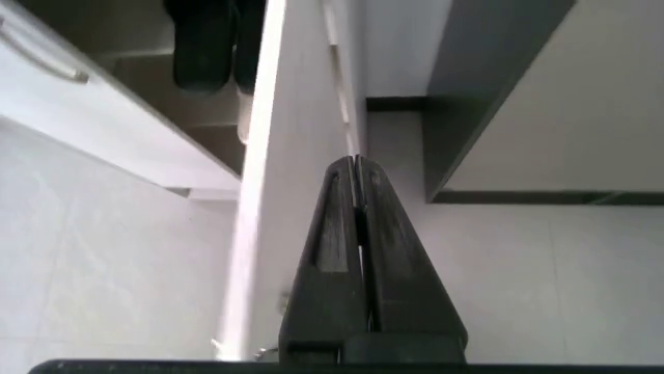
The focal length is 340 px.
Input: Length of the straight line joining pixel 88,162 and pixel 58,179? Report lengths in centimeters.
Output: 11.1 cm
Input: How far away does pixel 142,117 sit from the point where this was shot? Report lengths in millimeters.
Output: 507 mm
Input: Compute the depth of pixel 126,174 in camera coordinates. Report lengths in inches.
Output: 41.0 in
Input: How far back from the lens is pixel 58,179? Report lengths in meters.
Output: 1.075 m
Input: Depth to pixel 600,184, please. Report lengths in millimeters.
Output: 748 mm
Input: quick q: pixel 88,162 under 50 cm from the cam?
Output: no
